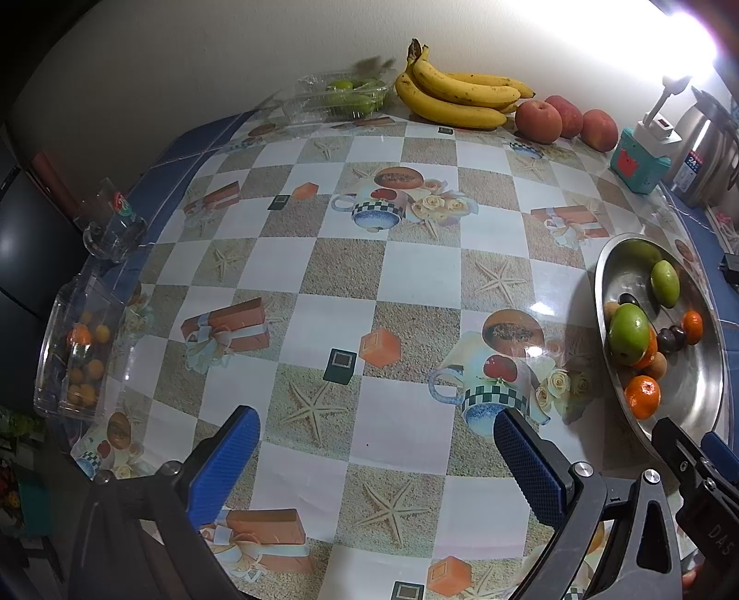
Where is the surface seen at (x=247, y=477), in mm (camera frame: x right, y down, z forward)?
(-95, 115, 176)

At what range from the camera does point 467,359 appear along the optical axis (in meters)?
0.20

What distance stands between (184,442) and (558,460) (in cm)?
26.0

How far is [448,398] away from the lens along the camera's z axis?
0.19 m

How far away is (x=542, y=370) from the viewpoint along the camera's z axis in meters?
0.19

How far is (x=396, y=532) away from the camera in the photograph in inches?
6.07

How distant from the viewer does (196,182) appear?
331 mm

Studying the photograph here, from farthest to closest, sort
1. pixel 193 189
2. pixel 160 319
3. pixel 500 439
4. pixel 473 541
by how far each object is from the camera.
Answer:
pixel 193 189, pixel 160 319, pixel 473 541, pixel 500 439

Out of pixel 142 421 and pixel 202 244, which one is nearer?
pixel 142 421

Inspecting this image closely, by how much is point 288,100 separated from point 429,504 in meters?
0.54

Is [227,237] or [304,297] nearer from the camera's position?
[304,297]

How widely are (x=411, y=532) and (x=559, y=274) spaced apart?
9.70 inches

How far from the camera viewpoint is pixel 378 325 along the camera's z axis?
216mm

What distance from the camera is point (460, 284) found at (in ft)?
0.74

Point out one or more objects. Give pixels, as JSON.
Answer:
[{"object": "glass mug", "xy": [113, 226]}]

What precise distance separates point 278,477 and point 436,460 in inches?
4.43

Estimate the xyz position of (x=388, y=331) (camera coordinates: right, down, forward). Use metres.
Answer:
(0.011, 0.005, 0.214)

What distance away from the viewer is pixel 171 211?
1.050 feet
